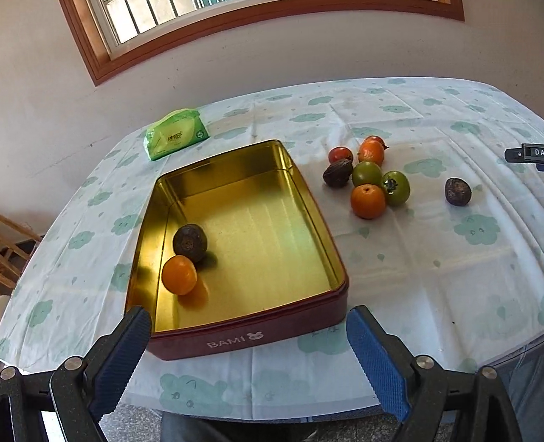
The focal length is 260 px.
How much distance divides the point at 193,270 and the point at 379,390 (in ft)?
0.67

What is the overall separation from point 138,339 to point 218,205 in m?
0.26

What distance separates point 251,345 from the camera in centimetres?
19.2

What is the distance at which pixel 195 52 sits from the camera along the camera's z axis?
783 millimetres

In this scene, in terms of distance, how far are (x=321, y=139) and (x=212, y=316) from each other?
327 millimetres

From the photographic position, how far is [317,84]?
0.67m

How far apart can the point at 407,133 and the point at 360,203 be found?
0.23 meters

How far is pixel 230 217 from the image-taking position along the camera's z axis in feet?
1.03

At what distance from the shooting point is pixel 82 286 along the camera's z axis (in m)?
0.28

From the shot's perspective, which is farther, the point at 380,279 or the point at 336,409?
the point at 380,279

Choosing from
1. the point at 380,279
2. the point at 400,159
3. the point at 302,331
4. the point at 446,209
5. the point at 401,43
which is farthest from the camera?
the point at 401,43

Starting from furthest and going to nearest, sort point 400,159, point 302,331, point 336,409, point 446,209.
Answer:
point 400,159, point 446,209, point 302,331, point 336,409

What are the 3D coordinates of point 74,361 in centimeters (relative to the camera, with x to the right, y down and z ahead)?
(-6.4, 4.5, 5.8)

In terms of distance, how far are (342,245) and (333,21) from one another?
870 millimetres

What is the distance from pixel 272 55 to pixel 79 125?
919 millimetres

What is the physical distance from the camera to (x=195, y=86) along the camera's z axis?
0.87m

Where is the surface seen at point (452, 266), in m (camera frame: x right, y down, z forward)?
(0.173, 0.040, 0.202)

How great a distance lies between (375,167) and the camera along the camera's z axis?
0.28 metres

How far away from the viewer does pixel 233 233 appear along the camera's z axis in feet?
0.96

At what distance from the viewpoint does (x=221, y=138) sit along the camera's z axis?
50.1cm

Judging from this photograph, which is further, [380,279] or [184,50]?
[184,50]

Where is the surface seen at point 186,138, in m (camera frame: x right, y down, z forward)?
(-0.173, -0.172, 0.499)
